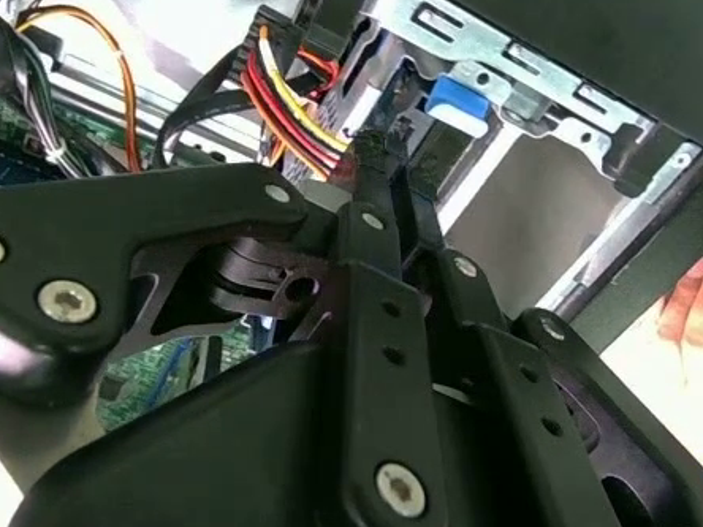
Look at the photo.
Prompt: Tell me how far into the scene the spot at pixel <406, 79> sits, measured from the camera.
[1] 31.5 cm
[2] 9.6 cm
[3] 5.3 cm
[4] 17.3 cm
Response: 4

Prompt: Estimate the extra distance from the camera to the spot at pixel <627, 225> compared with the spot at pixel <534, 443>.
[1] 24.7 cm
[2] 6.4 cm
[3] 10.1 cm
[4] 15.8 cm
Response: 3

Prompt: please estimate depth for the spot at pixel <440, 122>
[1] 17.3 cm
[2] 30.0 cm
Response: 1

Prompt: From the spot at pixel <406, 79>, how far is the spot at pixel <528, 492>?
[1] 58.0 cm
[2] 26.9 cm
[3] 12.5 cm
Response: 3

Prompt: At what distance from the camera does the spot at pixel <463, 228> appear?
[1] 44.1 cm
[2] 62.7 cm
[3] 21.8 cm
[4] 31.0 cm
Response: 4

Prompt: Out of the spot at pixel <528, 492> and the spot at pixel <374, 111>, which one is the farther away?
[1] the spot at pixel <374, 111>
[2] the spot at pixel <528, 492>
Response: 1

